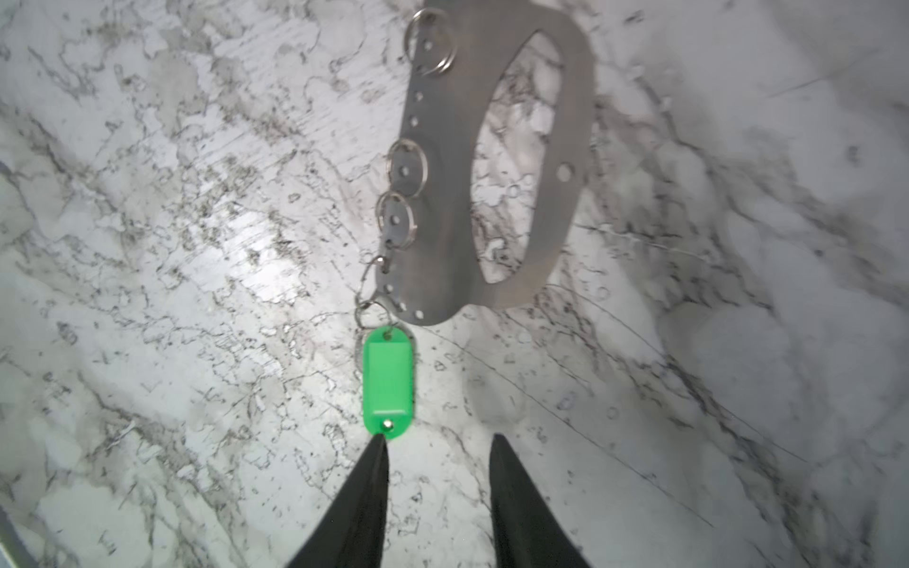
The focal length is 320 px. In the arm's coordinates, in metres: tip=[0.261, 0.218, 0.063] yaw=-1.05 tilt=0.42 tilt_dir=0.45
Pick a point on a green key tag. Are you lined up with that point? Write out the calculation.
Green key tag: pixel (386, 350)
Going straight down, the gripper lands at: (433, 382)
Offset right in the image ≈ -0.021 m
Offset up in the image ≈ 0.016 m
Image right, in the arm's axes = (cos(yaw), sin(yaw)) = (cos(-1.05), sin(-1.05)) = (0.498, -0.867)
Image up, in the arm's axes = (-sin(yaw), cos(yaw)) = (0.867, 0.498)
Move = offset right × image right + offset up × image up = -0.021 × (0.498, -0.867) + 0.016 × (0.867, 0.498) = (0.003, 0.026) m
Target = tip + move = (0.261, 0.218) + (0.003, 0.026) = (0.264, 0.244) m
Length of the move = √(0.003² + 0.026²) = 0.026 m
Lined up (within 0.02 m)? 0.026 ≥ 0.02, so no
